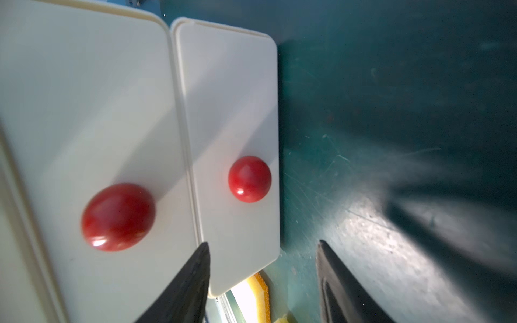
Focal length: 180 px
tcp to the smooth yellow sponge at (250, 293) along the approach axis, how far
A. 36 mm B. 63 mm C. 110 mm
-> B
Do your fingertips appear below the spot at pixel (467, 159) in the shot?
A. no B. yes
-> B
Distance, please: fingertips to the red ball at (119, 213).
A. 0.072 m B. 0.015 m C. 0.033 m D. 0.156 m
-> A
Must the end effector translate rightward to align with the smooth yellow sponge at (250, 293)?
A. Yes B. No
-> B
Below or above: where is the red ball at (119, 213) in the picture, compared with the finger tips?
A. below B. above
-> B
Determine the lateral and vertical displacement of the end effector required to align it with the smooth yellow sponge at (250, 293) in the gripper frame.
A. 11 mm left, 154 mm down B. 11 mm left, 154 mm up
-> A
